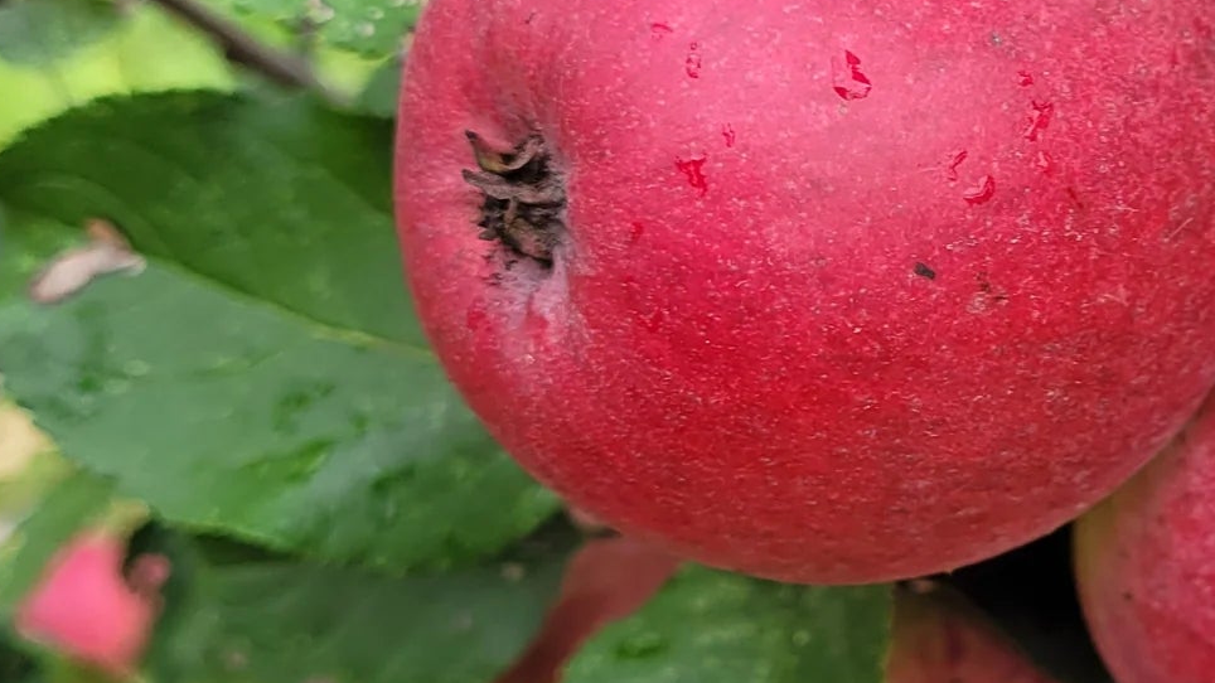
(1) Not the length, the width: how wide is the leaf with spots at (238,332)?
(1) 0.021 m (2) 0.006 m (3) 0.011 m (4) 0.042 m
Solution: (4)
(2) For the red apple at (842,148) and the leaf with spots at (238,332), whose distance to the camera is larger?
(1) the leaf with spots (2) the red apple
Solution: (1)
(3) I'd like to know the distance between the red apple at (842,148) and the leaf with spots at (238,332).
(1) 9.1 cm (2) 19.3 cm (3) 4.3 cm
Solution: (1)
